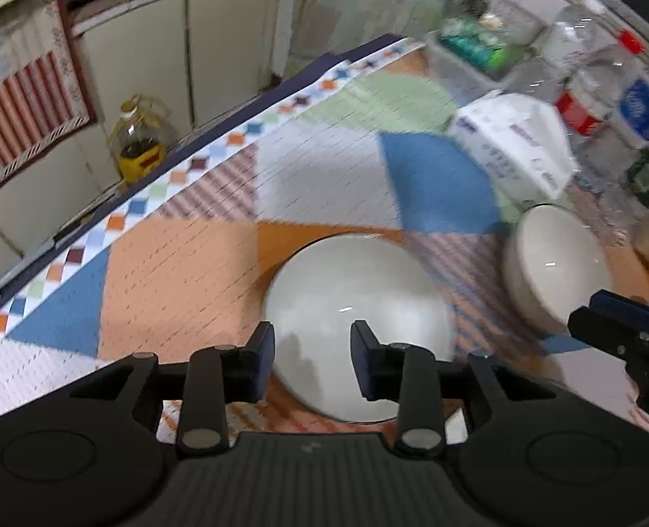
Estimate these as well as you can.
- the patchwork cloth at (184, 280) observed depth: 27 cm
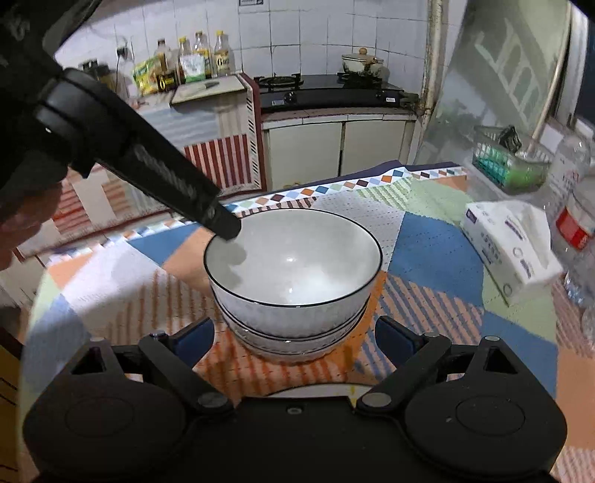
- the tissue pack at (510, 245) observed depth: 25 cm
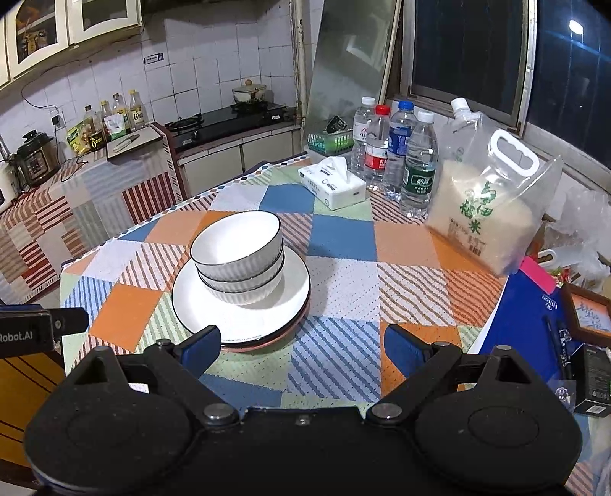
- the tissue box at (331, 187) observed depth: 57 cm
